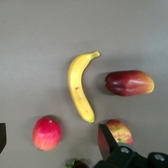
the banana at pixel [78, 87] offset from gripper (L/R) ... 2.1 inches to the right
the apple at pixel [120, 131] fingertip range ... 10.7 inches
fingertip plane to the banana at pixel [78, 87] ... 9.3 inches
